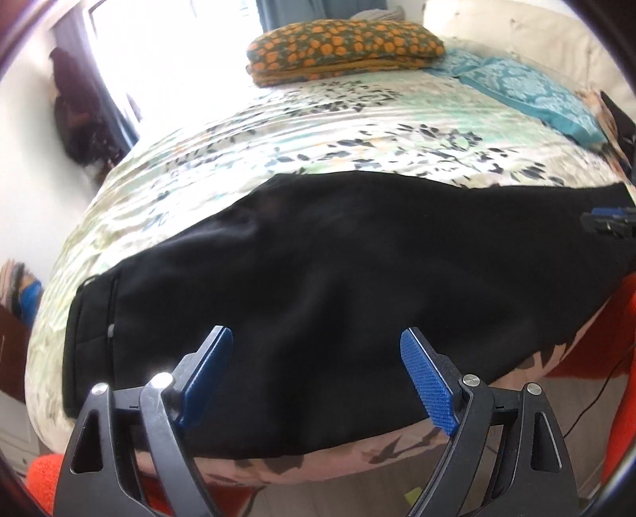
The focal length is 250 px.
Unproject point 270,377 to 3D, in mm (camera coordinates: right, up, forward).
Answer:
(-27, -69, 136)

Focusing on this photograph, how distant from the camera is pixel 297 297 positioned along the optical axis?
0.170 m

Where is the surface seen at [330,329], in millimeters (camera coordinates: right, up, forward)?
(10, -42, 154)

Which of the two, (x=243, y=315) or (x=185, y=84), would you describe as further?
(x=185, y=84)

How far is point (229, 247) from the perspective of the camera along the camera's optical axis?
0.195 meters

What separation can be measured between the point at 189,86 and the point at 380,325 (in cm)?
301.7

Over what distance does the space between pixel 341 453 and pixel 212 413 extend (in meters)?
0.081

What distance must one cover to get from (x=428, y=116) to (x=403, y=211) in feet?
1.296

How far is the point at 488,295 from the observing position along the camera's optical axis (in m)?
0.150

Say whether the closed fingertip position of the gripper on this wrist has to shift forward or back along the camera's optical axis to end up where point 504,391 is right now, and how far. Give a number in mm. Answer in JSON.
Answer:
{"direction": "back", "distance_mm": 71}

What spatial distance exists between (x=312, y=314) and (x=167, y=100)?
3201mm

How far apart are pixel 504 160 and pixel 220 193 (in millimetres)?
440

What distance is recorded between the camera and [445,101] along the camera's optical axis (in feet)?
1.666

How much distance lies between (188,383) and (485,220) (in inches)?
10.31

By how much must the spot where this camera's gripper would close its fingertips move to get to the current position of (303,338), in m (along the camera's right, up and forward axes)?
(-0.007, -0.013, 0.021)

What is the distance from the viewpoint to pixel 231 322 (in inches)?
6.25

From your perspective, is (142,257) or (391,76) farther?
(391,76)

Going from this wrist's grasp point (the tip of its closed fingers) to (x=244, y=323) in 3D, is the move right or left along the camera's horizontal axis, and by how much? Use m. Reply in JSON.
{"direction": "left", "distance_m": 0.047}

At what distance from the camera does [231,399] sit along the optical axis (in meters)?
0.126

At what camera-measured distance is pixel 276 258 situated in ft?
0.621

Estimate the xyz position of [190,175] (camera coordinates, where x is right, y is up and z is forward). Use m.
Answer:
(-0.227, 0.162, 0.390)

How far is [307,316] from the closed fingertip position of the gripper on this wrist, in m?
0.031

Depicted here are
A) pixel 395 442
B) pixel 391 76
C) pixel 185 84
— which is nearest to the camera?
pixel 395 442

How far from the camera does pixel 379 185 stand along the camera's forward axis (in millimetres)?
217

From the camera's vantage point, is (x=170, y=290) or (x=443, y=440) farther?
(x=170, y=290)

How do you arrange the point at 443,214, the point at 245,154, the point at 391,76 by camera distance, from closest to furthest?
the point at 443,214, the point at 245,154, the point at 391,76

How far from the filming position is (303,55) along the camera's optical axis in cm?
72.2
